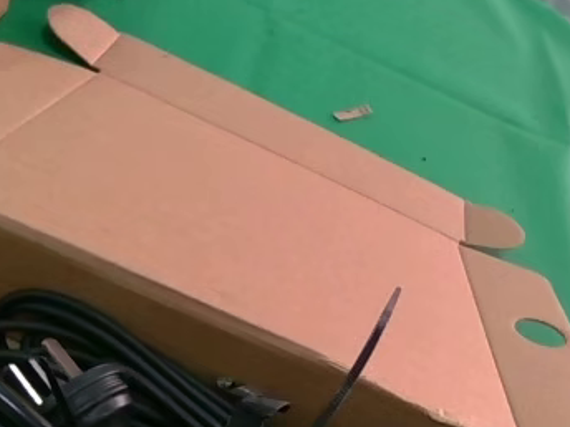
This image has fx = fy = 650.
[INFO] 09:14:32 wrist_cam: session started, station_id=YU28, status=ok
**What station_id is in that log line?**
YU28

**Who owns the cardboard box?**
I can't tell who owns the box from the photo.

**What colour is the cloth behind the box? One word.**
Green

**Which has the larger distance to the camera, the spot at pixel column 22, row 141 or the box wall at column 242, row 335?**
That's the spot at pixel column 22, row 141.

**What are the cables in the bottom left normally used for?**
carrying power or signals

